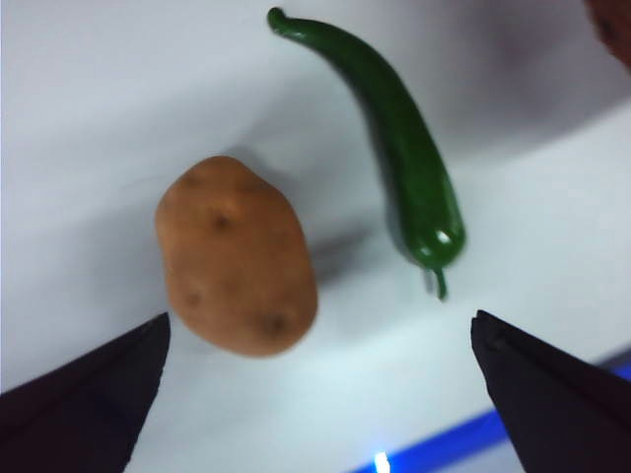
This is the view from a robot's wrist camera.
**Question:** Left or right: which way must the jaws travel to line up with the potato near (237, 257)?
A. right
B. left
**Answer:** B.

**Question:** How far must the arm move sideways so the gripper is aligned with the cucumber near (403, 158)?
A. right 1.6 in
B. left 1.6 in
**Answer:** A.

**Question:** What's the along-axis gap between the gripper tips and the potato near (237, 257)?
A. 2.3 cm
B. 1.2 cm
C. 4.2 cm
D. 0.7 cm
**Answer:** C.

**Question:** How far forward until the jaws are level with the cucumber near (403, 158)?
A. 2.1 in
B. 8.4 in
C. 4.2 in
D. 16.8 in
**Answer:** C.

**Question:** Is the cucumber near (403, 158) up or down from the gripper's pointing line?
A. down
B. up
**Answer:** B.

